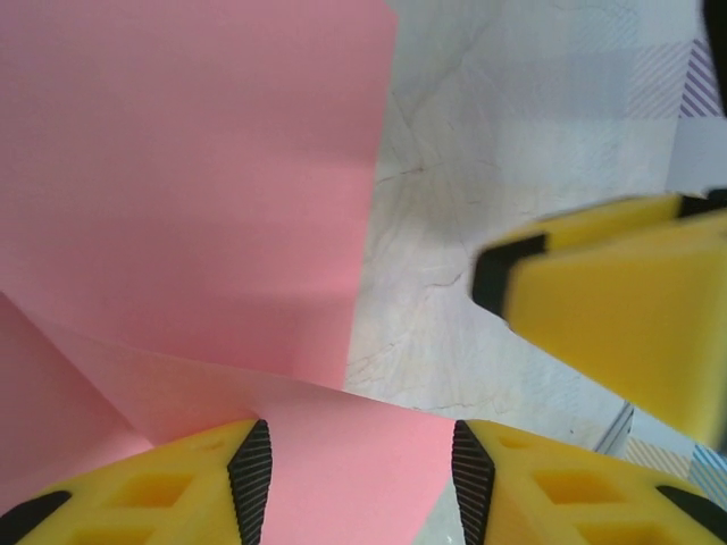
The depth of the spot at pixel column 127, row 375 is 93 mm.
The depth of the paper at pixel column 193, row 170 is 96 mm.
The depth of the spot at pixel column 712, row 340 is 69 mm.
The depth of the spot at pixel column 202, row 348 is 105 mm.
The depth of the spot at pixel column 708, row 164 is 515 mm.
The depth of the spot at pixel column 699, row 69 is 501 mm.
